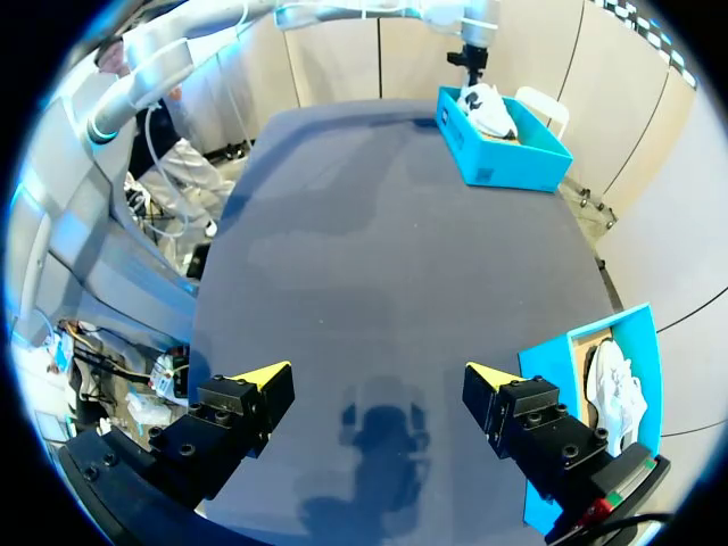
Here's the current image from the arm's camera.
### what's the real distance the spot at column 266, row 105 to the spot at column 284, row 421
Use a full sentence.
The vector from the spot at column 266, row 105 to the spot at column 284, row 421 has a length of 93.3 inches.

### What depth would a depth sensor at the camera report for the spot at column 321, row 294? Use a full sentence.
The camera sees the spot at column 321, row 294 at a depth of 16.7 inches.

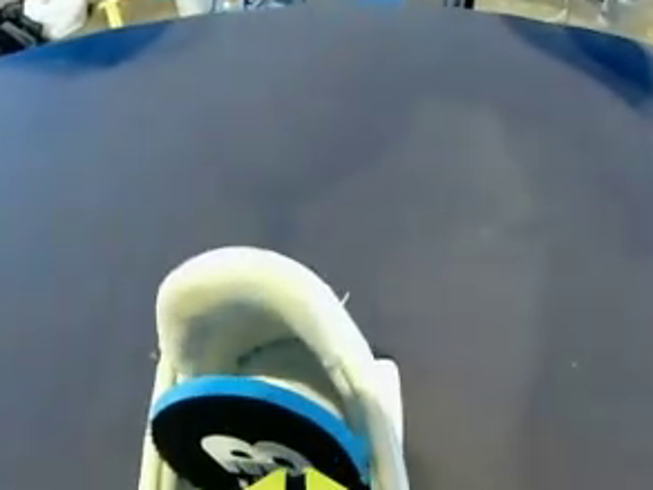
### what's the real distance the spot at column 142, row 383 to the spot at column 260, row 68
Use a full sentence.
The vector from the spot at column 142, row 383 to the spot at column 260, row 68 has a length of 9.1 inches.

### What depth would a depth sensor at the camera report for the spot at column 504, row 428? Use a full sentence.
The camera sees the spot at column 504, row 428 at a depth of 7.7 inches.

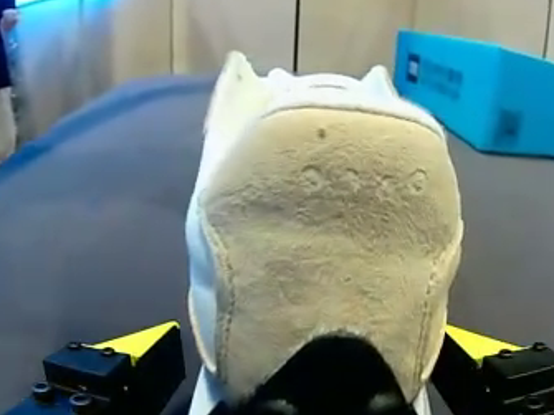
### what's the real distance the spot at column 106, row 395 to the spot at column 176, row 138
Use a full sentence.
The vector from the spot at column 106, row 395 to the spot at column 176, row 138 has a length of 14.8 inches.

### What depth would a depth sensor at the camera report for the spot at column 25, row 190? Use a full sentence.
The camera sees the spot at column 25, row 190 at a depth of 11.4 inches.

